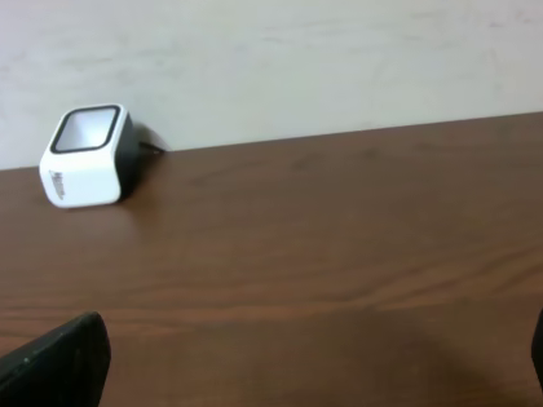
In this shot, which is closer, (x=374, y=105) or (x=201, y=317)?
(x=201, y=317)

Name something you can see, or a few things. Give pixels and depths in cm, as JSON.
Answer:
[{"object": "scanner", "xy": [87, 155], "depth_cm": 48.8}]

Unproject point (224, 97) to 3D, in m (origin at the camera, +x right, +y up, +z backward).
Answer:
(-0.062, 0.143, -0.574)

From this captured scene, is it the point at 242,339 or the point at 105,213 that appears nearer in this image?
the point at 242,339

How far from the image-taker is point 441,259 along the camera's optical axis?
0.341 m

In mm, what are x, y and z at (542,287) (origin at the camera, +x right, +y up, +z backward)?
(205, -64, -297)

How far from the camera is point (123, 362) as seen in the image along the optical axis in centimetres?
30.7

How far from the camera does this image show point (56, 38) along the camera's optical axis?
0.544m

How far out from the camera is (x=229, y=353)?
0.297 m

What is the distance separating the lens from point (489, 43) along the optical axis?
52.0 centimetres

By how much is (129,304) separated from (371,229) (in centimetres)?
22.0

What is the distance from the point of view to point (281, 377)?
0.273 m

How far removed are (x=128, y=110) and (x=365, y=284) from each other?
1.374 feet

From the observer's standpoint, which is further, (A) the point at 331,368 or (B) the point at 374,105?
(B) the point at 374,105

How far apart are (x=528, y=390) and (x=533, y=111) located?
0.469m

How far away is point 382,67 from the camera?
543 mm

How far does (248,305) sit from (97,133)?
30.6 centimetres

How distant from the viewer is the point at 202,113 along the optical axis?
1.924 feet
